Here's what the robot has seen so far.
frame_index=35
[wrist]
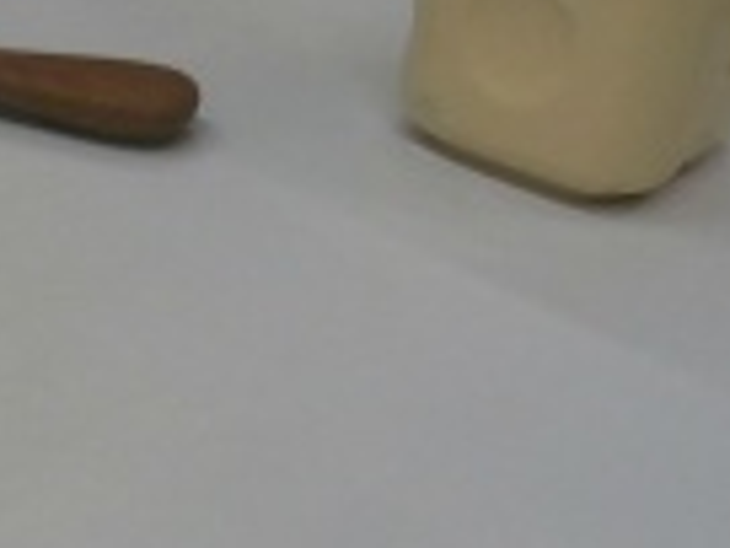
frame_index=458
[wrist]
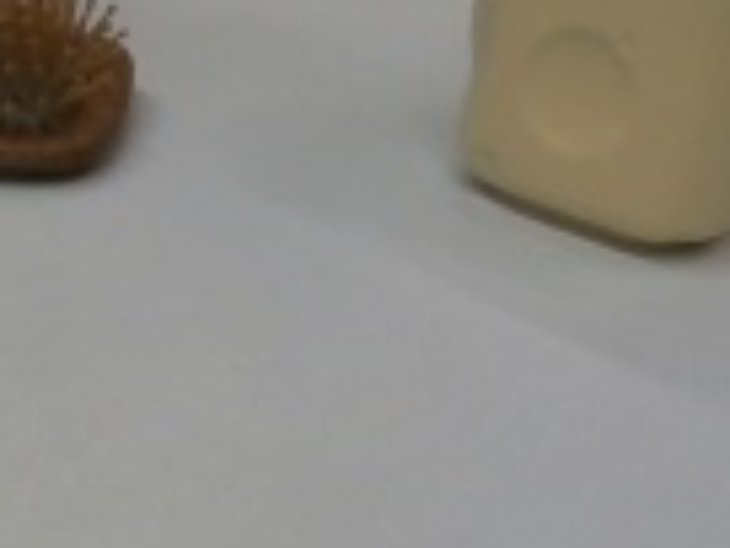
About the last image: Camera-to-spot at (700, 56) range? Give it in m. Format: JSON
{"estimate_m": 0.303}
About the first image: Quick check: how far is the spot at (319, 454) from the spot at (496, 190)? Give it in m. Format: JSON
{"estimate_m": 0.125}
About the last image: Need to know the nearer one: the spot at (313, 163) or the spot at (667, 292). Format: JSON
{"estimate": "spot at (667, 292)"}
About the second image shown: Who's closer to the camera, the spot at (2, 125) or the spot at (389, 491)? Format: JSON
{"estimate": "spot at (389, 491)"}
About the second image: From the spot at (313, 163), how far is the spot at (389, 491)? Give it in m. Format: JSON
{"estimate_m": 0.153}
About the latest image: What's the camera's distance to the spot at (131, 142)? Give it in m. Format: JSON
{"estimate_m": 0.378}
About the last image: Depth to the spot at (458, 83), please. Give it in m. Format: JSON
{"estimate_m": 0.439}
